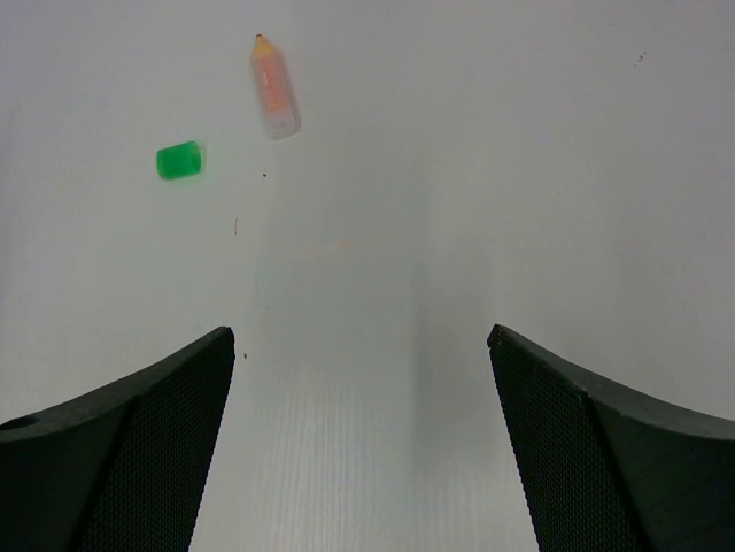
Query: What's the forward offset of the bright green cap near (177, 161) from the fingertips along the tool axis? I need it in cm.
Result: 21.6
Query: Is the orange pen near (269, 69) to the gripper's left or to its right?
Result: left
Query: Looking at the image, how far left or right of the fingertips is the bright green cap near (177, 161)? I need it in cm. Use signs: + is left.
Result: +14.4
Query: The orange pen near (269, 69) — depth? I need it in cm.
Result: 36.7
